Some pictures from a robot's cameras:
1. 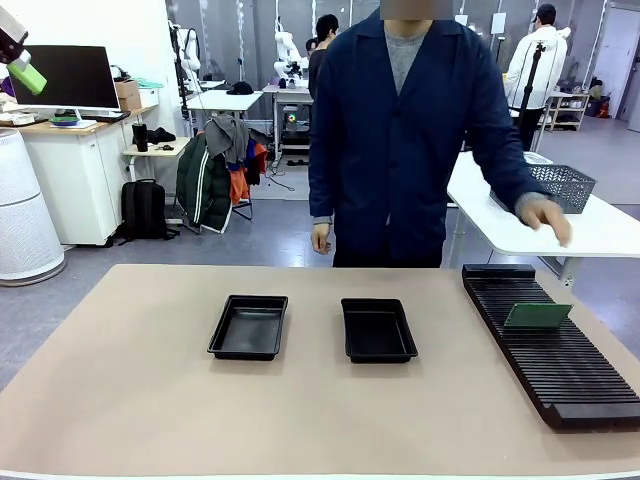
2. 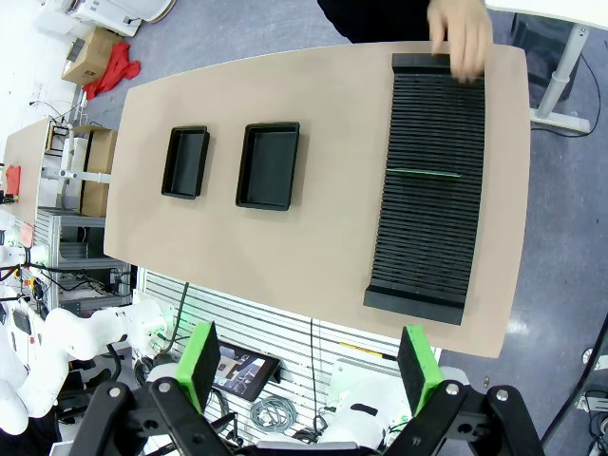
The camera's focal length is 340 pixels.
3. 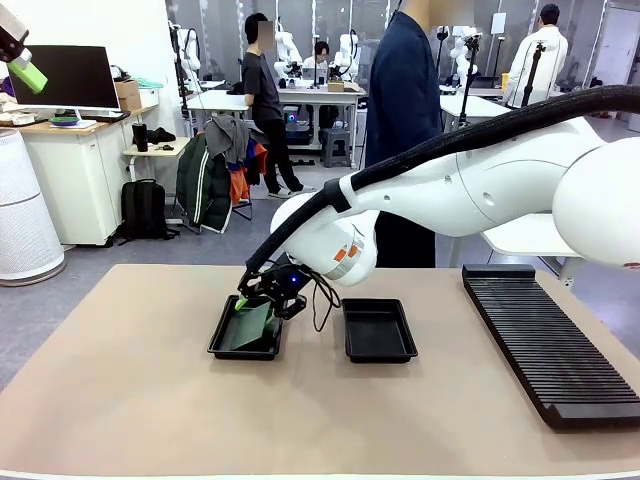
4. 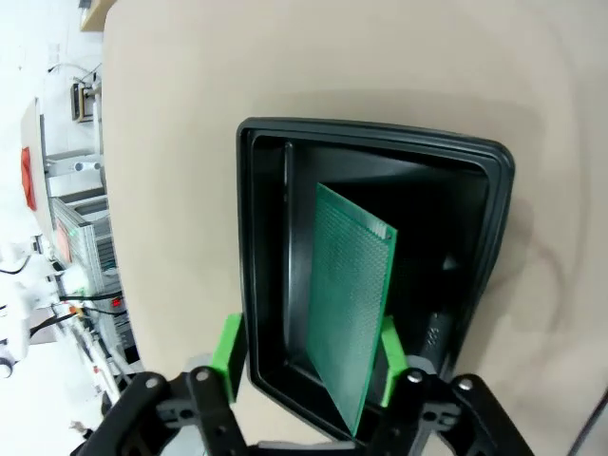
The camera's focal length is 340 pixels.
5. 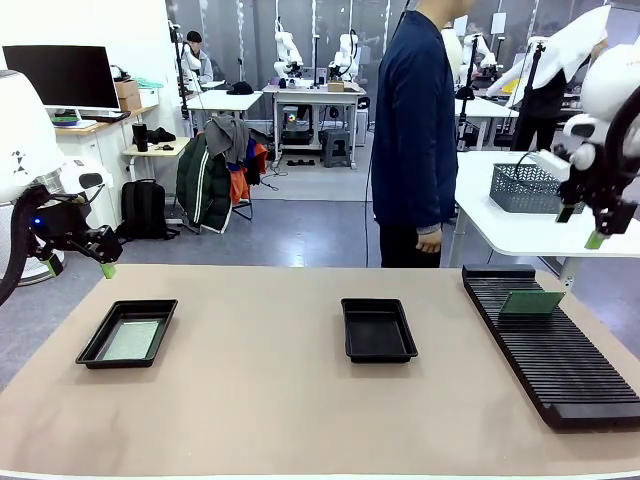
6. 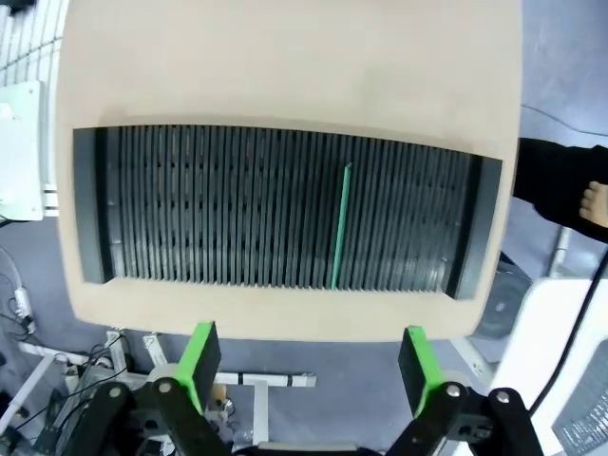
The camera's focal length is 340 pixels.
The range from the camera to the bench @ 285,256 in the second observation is 72 centimeters.
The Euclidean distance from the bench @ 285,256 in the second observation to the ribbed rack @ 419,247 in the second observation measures 29 centimeters.
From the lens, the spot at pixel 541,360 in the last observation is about 52 centimeters away.
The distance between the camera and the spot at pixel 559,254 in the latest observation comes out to 143 centimeters.
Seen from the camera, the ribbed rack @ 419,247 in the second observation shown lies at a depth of 58 centimeters.
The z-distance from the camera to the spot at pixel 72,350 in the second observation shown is 76 centimeters.
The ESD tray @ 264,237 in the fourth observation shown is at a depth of 20 centimeters.
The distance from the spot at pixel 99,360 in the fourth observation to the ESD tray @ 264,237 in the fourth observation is 170 centimeters.
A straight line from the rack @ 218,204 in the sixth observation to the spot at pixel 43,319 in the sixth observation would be 176 centimeters long.
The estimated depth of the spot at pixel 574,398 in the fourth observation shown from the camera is 12 centimeters.
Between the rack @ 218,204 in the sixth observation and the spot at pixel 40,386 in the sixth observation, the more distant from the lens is the spot at pixel 40,386 in the sixth observation.
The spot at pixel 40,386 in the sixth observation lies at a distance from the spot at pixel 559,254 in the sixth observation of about 314 centimeters.
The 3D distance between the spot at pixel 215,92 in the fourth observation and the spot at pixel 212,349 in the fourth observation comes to 24 centimeters.
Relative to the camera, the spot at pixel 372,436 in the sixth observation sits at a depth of 182 centimeters.
